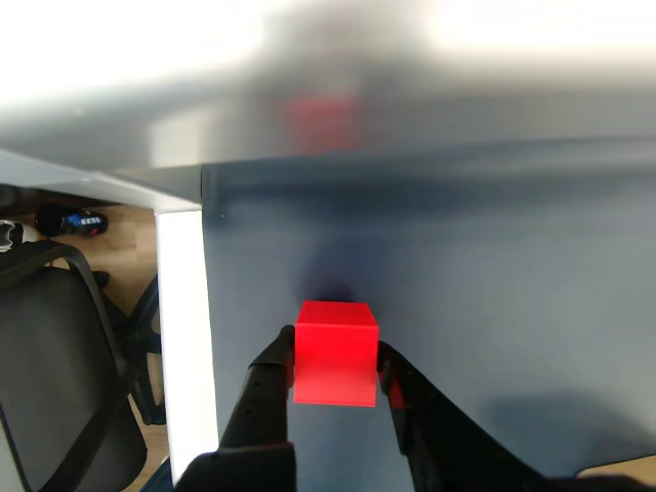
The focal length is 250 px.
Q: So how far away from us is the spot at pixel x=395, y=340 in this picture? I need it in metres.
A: around 0.169 metres
